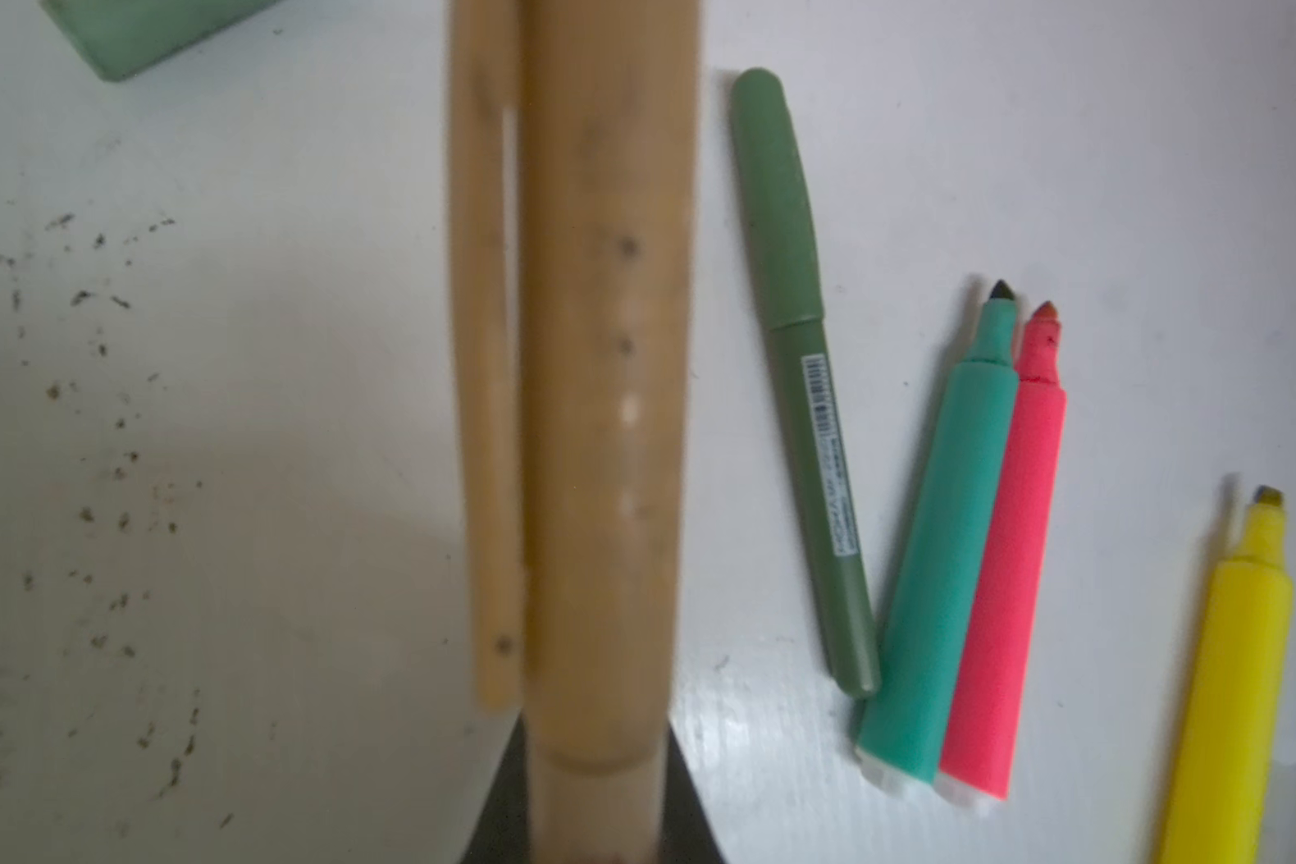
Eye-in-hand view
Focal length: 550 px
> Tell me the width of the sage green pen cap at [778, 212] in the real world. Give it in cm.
Approximately 1.5 centimetres
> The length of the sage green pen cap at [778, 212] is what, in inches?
Approximately 2.3 inches
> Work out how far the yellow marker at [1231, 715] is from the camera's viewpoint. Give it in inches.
Approximately 5.9 inches
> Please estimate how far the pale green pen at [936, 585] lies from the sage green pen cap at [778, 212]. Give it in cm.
Approximately 9.0 centimetres
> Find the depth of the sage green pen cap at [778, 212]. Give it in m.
Approximately 0.129 metres
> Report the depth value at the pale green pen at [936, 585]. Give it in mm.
Approximately 129 millimetres
